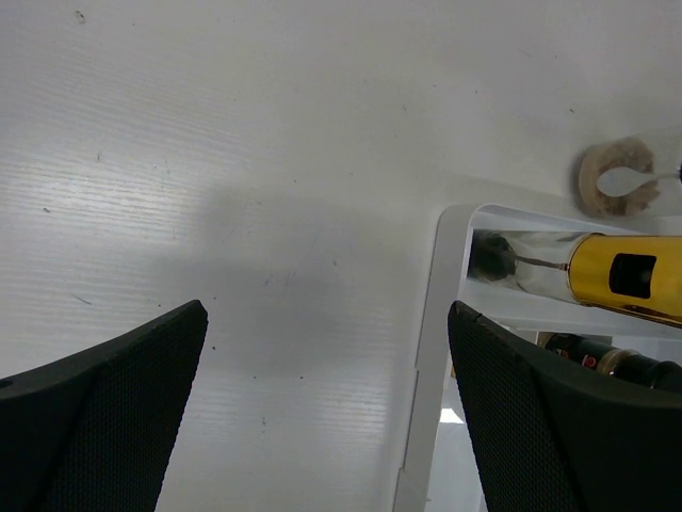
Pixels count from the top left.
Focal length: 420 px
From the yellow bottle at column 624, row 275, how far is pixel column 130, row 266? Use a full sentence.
The yellow bottle at column 624, row 275 and pixel column 130, row 266 sit about 27.6 cm from each other.
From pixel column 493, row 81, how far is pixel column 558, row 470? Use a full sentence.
Pixel column 493, row 81 and pixel column 558, row 470 sit about 32.6 cm from each other.
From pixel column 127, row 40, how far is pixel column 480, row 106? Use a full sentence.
Pixel column 127, row 40 and pixel column 480, row 106 sit about 25.3 cm from each other.
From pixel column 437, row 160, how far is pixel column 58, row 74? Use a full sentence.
Pixel column 437, row 160 and pixel column 58, row 74 sit about 25.5 cm from each other.
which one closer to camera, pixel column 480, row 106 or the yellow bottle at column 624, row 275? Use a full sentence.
Between the yellow bottle at column 624, row 275 and pixel column 480, row 106, the nearer to the camera turns out to be the yellow bottle at column 624, row 275.
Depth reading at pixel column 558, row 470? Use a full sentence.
From where the picture was taken, pixel column 558, row 470 is about 7.1 cm away.
